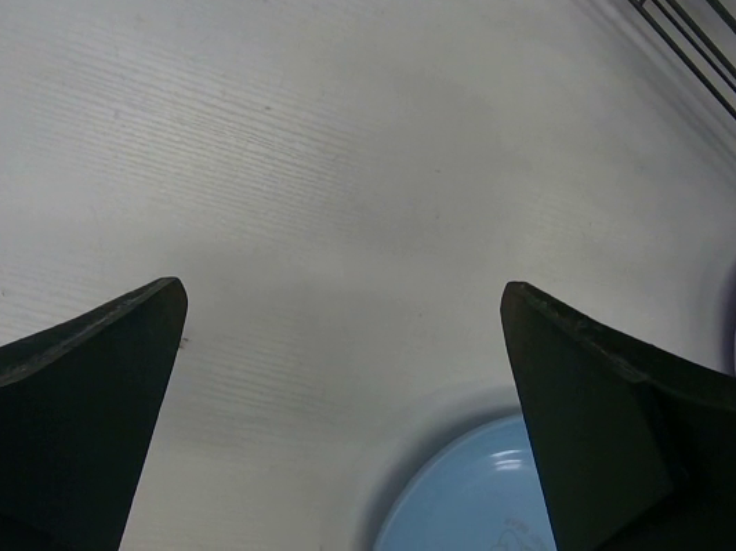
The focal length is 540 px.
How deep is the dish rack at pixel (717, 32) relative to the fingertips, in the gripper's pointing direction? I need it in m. approx. 0.244 m
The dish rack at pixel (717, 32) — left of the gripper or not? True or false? false
